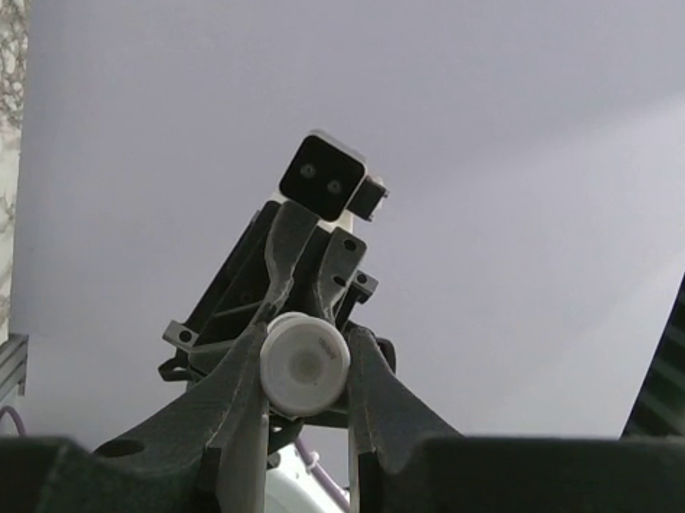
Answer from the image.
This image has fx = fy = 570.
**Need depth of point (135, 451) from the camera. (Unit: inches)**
approximately 1.3in

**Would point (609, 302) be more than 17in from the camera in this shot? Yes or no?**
yes

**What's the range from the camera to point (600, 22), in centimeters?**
approximately 75.3cm

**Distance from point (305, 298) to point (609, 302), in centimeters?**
approximately 73.9cm

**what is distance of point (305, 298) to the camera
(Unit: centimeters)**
approximately 25.7cm

